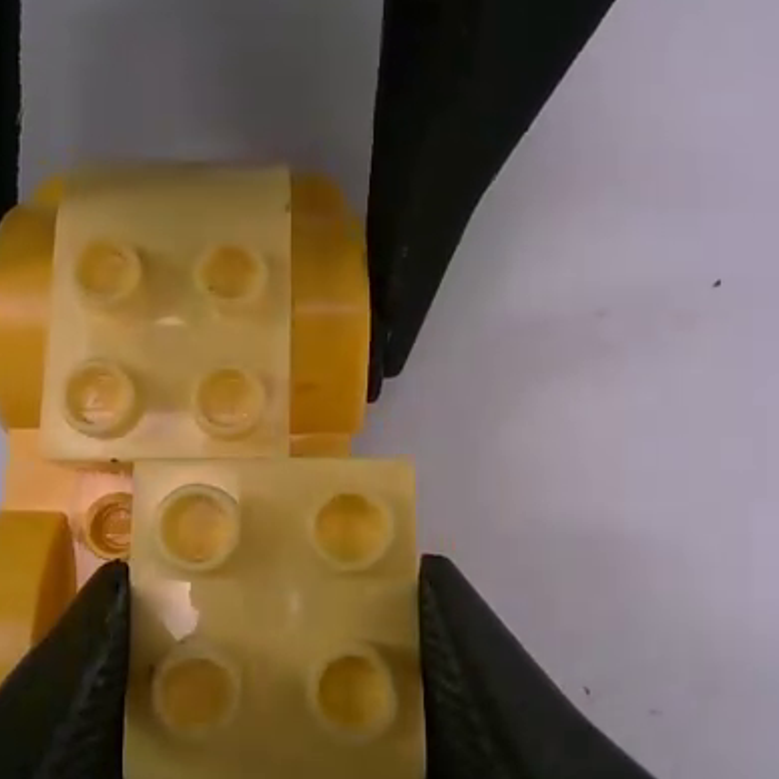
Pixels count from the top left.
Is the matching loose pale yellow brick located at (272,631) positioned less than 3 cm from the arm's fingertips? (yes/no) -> Yes
